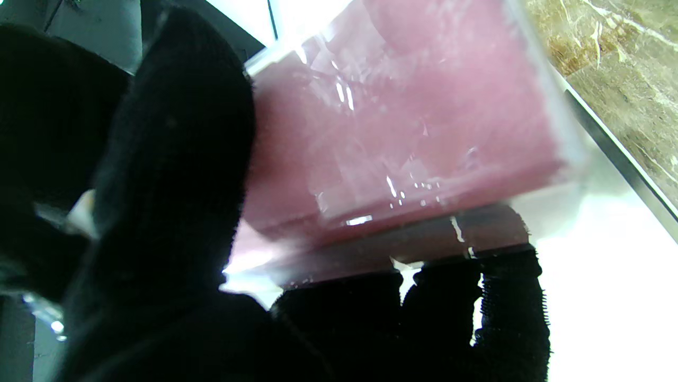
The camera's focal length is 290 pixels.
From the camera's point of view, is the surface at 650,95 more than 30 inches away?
No
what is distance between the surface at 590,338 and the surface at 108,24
131.5 inches
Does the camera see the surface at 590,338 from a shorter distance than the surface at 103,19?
Yes
